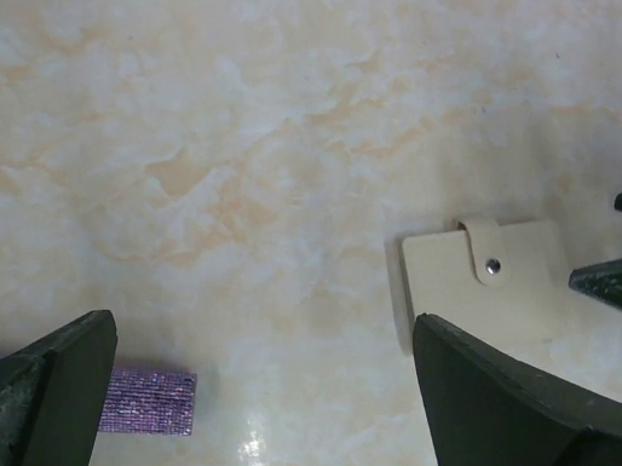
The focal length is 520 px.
After going 10 cm forward, am I still short of the glittery purple cylindrical microphone?
Answer: nope
sideways move needed to align with the glittery purple cylindrical microphone, in centimeters?
Answer: left 6.1 cm
